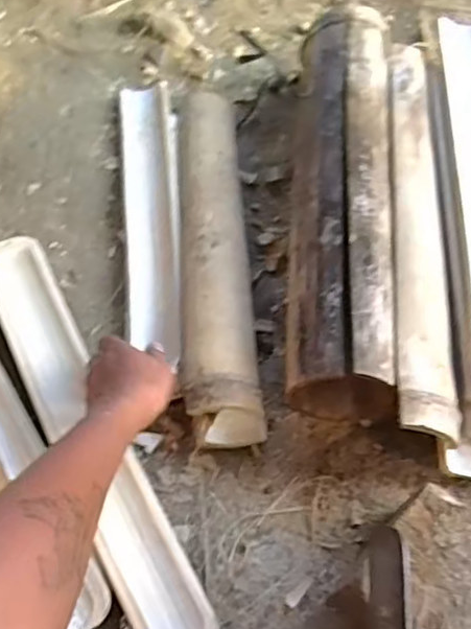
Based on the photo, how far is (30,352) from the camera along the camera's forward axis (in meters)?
0.65

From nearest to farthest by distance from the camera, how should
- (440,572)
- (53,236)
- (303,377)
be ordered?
(440,572), (303,377), (53,236)

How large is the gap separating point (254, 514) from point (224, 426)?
0.08 metres

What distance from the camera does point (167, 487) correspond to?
60.0cm

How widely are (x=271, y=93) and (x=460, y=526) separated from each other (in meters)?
0.60

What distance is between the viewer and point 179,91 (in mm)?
874

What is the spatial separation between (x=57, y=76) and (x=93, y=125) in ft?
0.34

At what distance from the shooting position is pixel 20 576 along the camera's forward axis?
29.1 cm

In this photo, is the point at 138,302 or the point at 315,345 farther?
the point at 138,302

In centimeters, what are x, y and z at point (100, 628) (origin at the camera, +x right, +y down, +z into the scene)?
(-11.5, 26.8, 53.2)

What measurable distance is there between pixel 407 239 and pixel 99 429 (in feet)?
1.21

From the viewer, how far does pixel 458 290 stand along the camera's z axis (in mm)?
623

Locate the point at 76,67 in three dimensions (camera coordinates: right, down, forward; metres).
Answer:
(-0.216, -0.333, 0.892)

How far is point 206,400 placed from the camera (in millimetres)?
588

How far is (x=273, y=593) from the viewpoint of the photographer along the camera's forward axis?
1.758 ft

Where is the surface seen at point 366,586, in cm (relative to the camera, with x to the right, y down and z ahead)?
(9.2, 19.3, 44.9)

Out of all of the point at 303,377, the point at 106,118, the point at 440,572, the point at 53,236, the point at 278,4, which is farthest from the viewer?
the point at 278,4

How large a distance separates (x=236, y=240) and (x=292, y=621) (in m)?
0.38

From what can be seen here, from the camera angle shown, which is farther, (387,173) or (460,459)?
(387,173)

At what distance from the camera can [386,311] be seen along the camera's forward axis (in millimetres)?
581

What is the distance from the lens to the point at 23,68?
35.15 inches

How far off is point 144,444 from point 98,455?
0.709 feet

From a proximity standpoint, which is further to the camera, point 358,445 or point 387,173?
point 387,173
